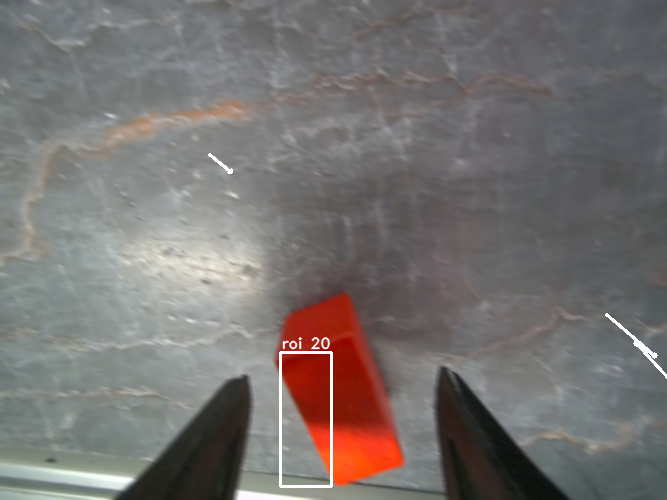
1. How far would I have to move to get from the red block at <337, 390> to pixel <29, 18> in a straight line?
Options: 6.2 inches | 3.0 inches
6.2 inches
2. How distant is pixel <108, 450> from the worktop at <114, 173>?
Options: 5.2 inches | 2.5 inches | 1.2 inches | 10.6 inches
5.2 inches
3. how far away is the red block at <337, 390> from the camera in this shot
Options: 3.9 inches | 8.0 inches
3.9 inches
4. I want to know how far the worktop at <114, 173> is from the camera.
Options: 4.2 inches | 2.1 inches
4.2 inches
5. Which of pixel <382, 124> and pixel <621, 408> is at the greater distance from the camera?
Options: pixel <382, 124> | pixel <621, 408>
pixel <621, 408>
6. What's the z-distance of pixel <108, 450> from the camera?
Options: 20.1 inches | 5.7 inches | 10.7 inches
5.7 inches
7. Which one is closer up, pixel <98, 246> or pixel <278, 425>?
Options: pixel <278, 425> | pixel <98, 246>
pixel <98, 246>
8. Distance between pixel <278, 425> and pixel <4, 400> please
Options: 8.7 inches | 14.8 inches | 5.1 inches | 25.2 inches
5.1 inches
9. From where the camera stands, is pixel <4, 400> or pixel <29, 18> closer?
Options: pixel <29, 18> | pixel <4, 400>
pixel <29, 18>
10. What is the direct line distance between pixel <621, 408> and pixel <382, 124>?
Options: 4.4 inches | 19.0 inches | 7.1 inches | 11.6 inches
7.1 inches
